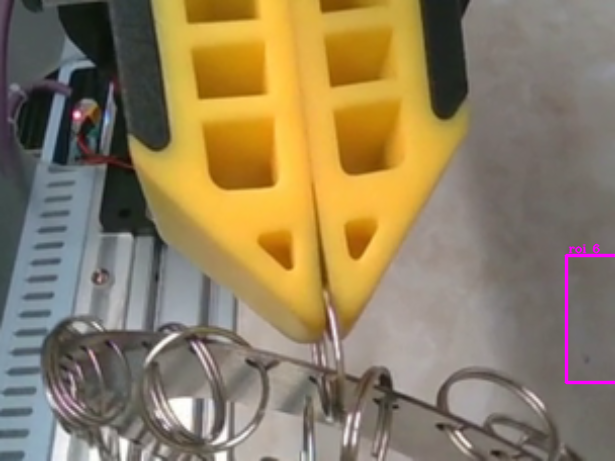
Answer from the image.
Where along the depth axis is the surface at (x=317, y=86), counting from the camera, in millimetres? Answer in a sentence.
The surface at (x=317, y=86) appears at a camera distance of 103 millimeters.
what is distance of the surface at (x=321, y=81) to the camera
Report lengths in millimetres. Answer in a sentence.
Looking through the camera, the surface at (x=321, y=81) is about 103 millimeters away.
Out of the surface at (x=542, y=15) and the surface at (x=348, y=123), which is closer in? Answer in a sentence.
Between the surface at (x=542, y=15) and the surface at (x=348, y=123), the one more in the foreground is the surface at (x=348, y=123).
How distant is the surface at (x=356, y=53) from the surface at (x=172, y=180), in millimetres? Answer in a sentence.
In the real scene, the surface at (x=172, y=180) and the surface at (x=356, y=53) are separated by 33 millimeters, point to point.
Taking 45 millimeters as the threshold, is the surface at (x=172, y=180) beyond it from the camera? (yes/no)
yes
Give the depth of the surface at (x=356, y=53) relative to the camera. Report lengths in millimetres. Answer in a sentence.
The estimated depth of the surface at (x=356, y=53) from the camera is 108 millimeters.
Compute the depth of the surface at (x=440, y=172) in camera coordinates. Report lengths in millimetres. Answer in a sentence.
Measured from the camera, the surface at (x=440, y=172) is 107 millimeters away.
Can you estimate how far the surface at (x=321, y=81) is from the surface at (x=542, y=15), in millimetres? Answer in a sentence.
The estimated distance from the surface at (x=321, y=81) to the surface at (x=542, y=15) is 429 millimeters.
